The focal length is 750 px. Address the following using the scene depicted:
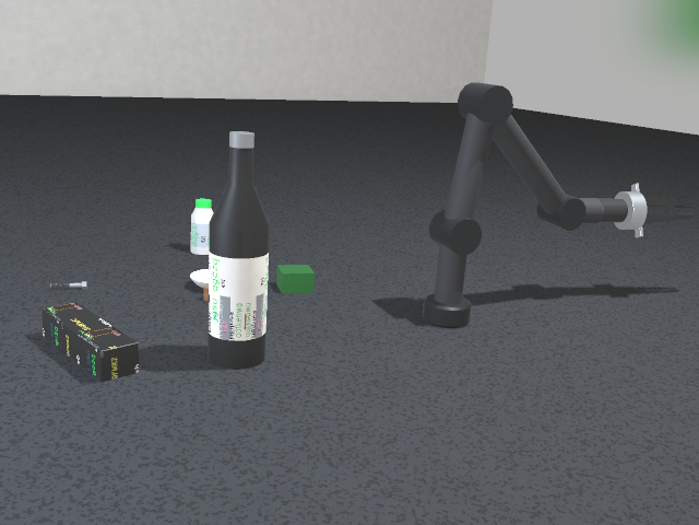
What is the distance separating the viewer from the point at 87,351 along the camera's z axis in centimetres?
94.6

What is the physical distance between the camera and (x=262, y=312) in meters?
0.99

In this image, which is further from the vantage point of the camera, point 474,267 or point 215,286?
point 474,267

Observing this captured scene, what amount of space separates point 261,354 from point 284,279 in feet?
0.96

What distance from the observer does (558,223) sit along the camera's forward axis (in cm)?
128.4

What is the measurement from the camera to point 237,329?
3.186 feet

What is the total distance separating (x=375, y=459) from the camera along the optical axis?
31.17 inches

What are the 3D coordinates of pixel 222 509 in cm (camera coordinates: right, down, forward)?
(-11.6, 22.6, 69.6)

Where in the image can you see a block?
(295, 279)

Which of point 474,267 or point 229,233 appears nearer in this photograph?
point 229,233

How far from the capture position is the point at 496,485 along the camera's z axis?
2.485 ft

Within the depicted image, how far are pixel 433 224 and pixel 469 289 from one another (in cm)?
24.5

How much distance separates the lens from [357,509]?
70.6cm

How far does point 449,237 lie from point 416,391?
0.901ft

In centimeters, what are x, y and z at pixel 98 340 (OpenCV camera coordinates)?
(-30.9, 9.7, 94.7)

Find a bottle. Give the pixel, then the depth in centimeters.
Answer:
[201,226], 146.5 centimeters

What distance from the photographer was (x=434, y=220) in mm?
1178

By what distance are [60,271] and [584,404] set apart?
90.0 centimetres
